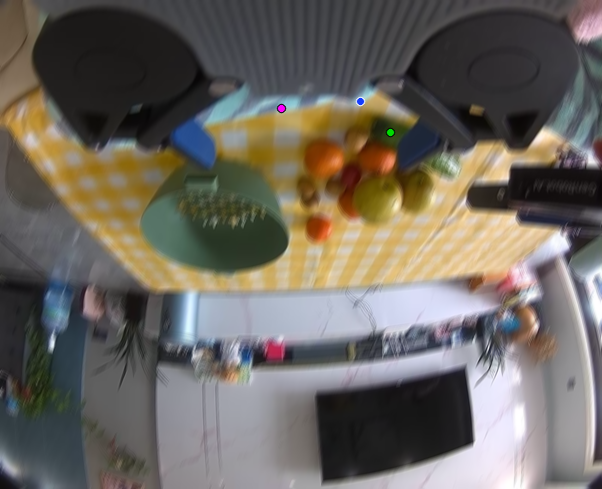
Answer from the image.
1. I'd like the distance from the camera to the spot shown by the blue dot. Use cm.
28.0 centimetres
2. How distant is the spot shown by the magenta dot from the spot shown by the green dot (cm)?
12.5 centimetres
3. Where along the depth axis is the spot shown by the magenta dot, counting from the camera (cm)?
23.9 centimetres
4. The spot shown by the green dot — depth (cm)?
28.7 centimetres
